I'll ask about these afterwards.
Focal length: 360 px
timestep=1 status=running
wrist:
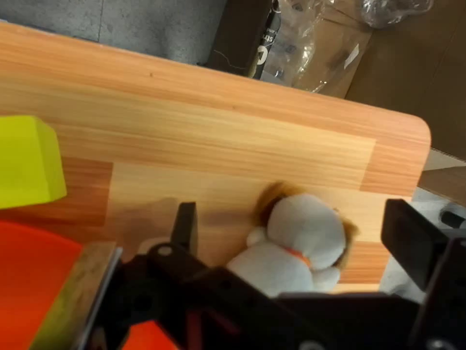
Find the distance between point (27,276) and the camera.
0.152 m

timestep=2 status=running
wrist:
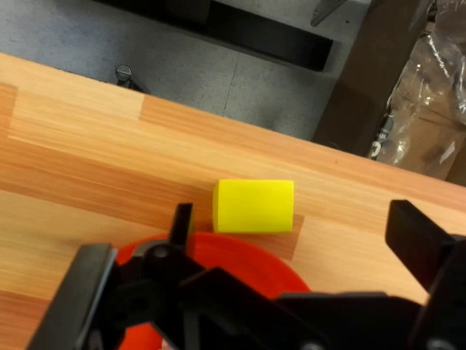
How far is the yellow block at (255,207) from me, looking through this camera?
0.192 m

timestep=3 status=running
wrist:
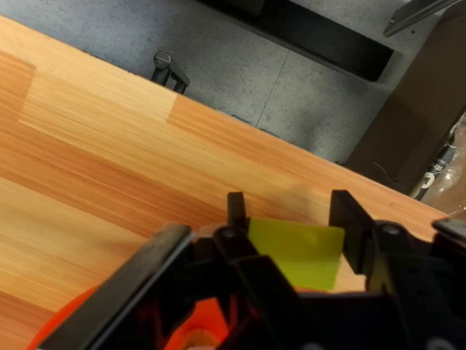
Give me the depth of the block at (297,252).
0.155 m

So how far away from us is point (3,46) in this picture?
0.178 m

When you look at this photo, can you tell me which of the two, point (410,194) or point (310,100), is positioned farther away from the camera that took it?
point (310,100)

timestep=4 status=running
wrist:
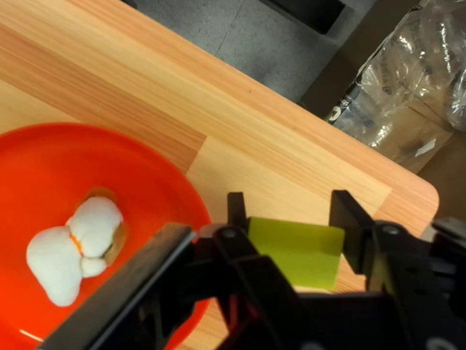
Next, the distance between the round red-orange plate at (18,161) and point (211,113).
0.129 m

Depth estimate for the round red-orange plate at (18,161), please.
0.232 m

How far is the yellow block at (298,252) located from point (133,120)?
0.140 m

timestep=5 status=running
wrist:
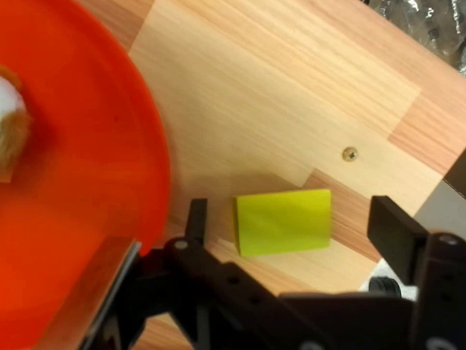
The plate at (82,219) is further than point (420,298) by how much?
0.099 m

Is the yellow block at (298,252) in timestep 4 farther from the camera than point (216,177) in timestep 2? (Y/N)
N

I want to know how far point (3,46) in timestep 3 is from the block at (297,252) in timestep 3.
0.174 m

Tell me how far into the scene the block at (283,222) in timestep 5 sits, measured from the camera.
0.174 m

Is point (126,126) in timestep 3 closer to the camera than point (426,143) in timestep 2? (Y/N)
Y

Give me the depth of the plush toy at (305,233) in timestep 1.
0.170 m

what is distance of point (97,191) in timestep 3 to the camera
0.189 m

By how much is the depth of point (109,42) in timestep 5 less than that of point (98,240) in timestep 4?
0.062 m

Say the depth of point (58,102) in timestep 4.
0.225 m

